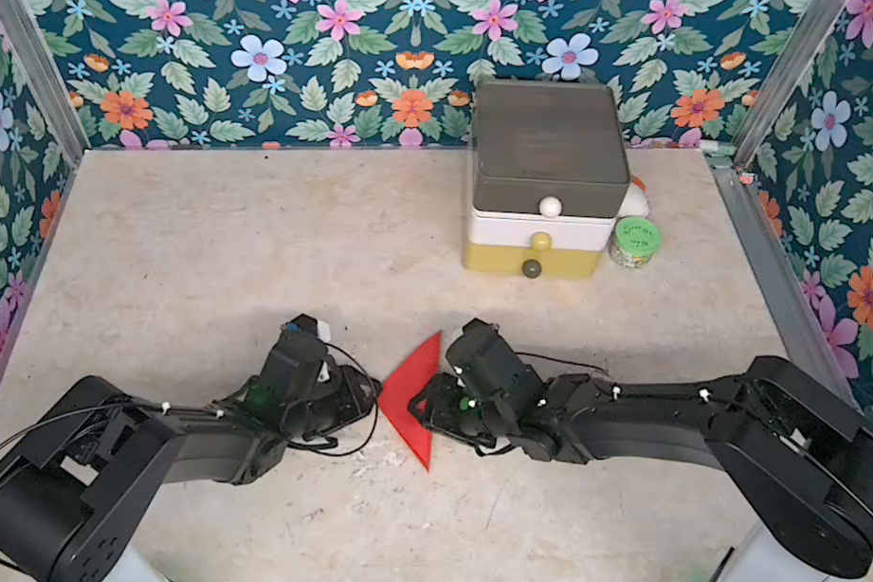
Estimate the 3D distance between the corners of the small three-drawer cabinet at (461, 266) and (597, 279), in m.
0.206
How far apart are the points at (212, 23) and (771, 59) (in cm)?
88.7
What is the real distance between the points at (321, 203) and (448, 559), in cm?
56.9
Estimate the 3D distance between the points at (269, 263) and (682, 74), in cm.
74.2
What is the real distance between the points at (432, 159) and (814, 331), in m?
0.649
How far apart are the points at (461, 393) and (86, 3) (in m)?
0.781
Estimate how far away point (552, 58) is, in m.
1.116
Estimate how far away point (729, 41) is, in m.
1.093
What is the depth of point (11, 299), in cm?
106.8
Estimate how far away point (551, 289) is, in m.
1.038
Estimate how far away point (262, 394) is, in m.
0.741
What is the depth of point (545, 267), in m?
1.031
